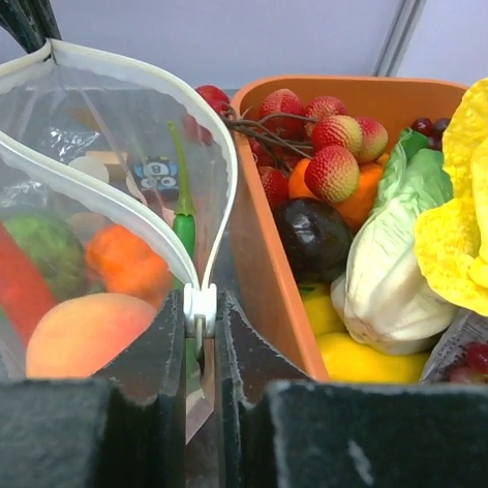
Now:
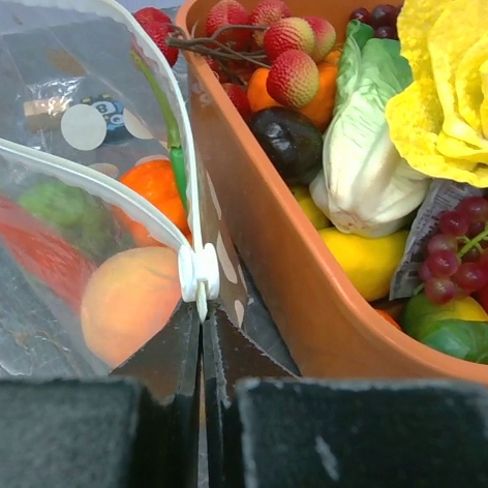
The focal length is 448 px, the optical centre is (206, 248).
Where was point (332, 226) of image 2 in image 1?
[346, 333]
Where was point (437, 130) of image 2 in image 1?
[474, 254]
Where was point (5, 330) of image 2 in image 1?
[2, 362]
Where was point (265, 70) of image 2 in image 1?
[307, 161]
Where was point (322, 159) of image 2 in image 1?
[346, 260]
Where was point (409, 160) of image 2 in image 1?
[430, 280]
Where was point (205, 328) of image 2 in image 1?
on the gripper
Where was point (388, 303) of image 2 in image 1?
hidden
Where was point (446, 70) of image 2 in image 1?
out of view
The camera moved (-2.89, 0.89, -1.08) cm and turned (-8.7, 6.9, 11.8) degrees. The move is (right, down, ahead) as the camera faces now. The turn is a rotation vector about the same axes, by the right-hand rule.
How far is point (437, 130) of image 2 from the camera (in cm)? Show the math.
In image 1: (474, 254)
Lens distortion: small
Without the rotation = (474, 254) rotated by (8.7, -6.9, -11.8) degrees = (399, 140)
Parallax in x = 399 - 437 = -38 px
Pixels from centre = 399 - 206 = 193 px
Depth = (focal length * move right - pixels from centre * move ahead) / parallax = (448 * (-2.89) - 193 * (-1.08)) / (-38) = (-1294.72 - (-208.44)) / (-38) = -1086.28 / (-38) = 28.6 cm
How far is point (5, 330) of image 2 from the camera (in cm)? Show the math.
In image 1: (2, 362)
Lens distortion: small
Without the rotation = (2, 362) rotated by (8.7, -6.9, -11.8) degrees = (-36, 342)
Parallax in x = -36 - 5 = -41 px
Pixels from centre = -36 - 206 = -242 px
Depth = (focal length * move right - pixels from centre * move ahead) / parallax = (448 * (-2.89) - (-242) * (-1.08)) / (-41) = (-1294.72 - 261.36) / (-41) = -1556.08 / (-41) = 38.0 cm
